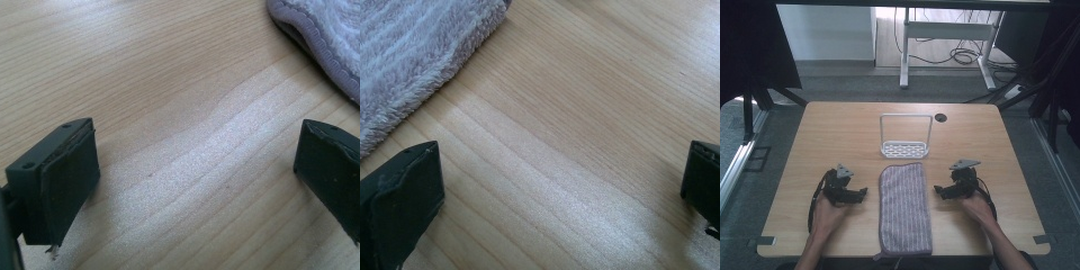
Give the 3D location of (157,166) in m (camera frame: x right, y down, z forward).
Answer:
(-0.010, 0.013, 0.106)

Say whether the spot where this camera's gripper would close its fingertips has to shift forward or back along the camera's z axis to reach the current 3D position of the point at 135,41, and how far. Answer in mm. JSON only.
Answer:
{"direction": "forward", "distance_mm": 25}

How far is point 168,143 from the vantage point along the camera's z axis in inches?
4.36

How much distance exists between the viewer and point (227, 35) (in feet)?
0.461

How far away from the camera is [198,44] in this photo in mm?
137

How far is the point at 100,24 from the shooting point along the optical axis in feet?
0.462

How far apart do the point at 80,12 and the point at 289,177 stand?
0.145m

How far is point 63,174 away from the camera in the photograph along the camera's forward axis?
2.72 inches

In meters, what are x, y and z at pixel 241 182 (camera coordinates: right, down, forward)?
(0.026, 0.020, 0.104)

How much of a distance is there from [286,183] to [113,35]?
11.8 centimetres

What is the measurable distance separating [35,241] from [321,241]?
99mm

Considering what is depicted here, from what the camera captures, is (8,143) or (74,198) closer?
(74,198)

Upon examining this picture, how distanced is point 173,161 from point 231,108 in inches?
1.54

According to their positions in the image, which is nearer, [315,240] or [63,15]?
[315,240]

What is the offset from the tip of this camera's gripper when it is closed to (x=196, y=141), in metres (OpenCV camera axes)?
(-0.003, 0.001, 0.000)

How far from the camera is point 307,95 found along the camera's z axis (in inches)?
4.89

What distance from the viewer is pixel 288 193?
10.2cm

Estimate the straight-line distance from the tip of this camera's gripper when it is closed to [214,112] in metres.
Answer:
0.016

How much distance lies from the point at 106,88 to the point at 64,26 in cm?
5.2

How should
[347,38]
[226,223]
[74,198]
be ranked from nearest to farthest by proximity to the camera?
[74,198] < [226,223] < [347,38]

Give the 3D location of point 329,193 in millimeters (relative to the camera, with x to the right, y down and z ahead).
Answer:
(49, 19, 79)

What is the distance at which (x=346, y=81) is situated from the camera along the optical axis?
0.124m

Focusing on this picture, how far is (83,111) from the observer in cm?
11.6

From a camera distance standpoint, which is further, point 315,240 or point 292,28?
point 292,28

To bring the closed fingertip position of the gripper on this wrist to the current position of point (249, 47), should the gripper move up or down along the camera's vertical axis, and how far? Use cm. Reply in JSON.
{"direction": "up", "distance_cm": 5.1}

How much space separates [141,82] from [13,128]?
6.2cm

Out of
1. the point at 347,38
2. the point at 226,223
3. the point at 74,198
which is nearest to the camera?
the point at 74,198
